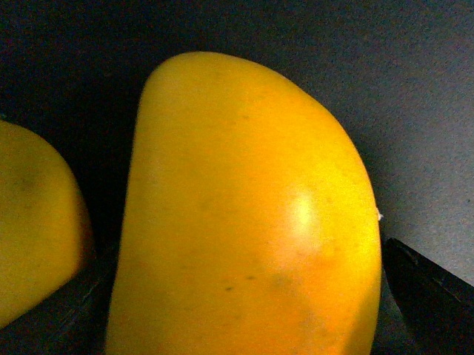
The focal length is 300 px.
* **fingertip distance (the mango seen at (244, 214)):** 2 inches
